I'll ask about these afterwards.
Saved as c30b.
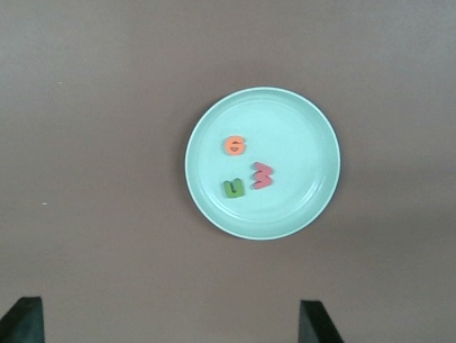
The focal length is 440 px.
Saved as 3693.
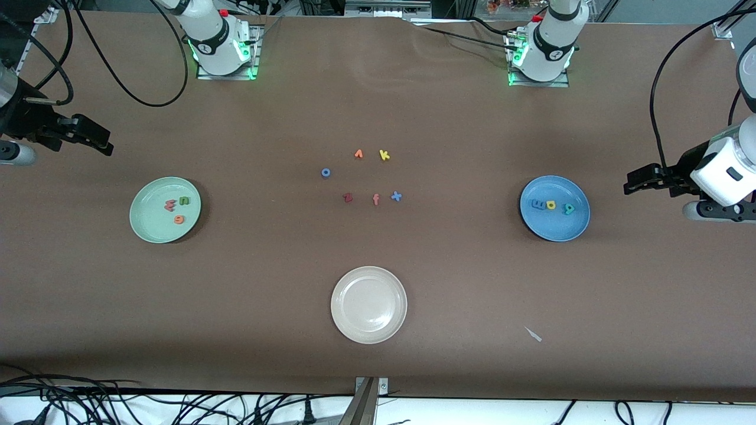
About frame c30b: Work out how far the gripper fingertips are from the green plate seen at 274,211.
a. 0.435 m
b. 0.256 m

a.

